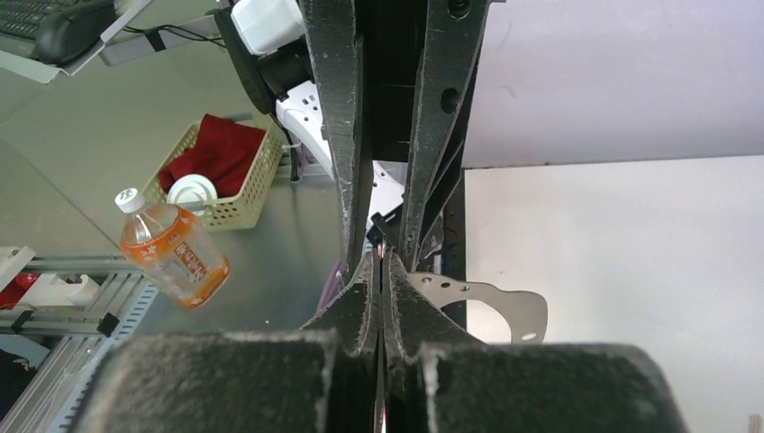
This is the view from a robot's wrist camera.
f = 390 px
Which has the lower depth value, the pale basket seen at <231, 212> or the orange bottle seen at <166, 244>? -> That would be the orange bottle.
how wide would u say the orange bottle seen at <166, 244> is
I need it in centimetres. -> About 9.7 cm across.
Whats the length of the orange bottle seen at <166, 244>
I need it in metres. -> 0.196 m or so.
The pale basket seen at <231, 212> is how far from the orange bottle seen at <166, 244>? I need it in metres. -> roughly 0.164 m
